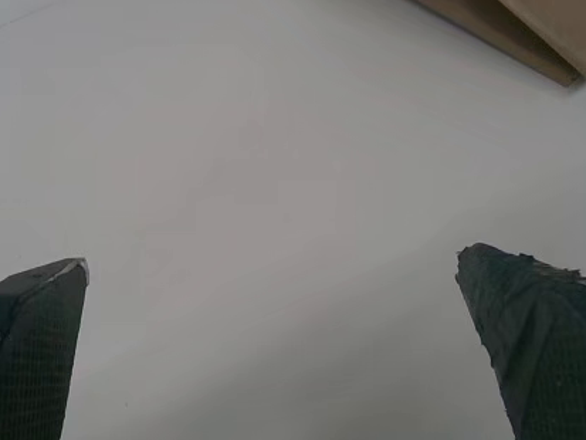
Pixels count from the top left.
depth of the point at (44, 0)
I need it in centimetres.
Approx. 27.5 cm
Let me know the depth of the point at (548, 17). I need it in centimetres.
Approx. 21.2 cm
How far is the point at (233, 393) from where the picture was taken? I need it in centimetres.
Approx. 13.0 cm
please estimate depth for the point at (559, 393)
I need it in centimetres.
Approx. 7.7 cm
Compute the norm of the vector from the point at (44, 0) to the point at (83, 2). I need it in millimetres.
Approx. 23 mm
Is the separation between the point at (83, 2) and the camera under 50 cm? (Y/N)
Y
